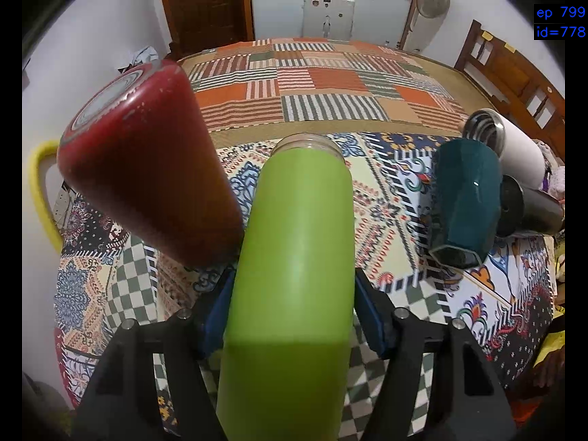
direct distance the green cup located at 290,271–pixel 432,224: 11.5 cm
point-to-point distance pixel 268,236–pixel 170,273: 9.5 cm
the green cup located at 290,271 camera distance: 8.2 cm
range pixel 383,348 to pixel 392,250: 9.9 cm
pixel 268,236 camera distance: 9.0 cm
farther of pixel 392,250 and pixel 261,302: pixel 392,250
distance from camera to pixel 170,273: 13.0 cm
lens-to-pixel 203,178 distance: 7.6 cm
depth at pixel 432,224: 12.9 cm
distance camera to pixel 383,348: 6.0 cm
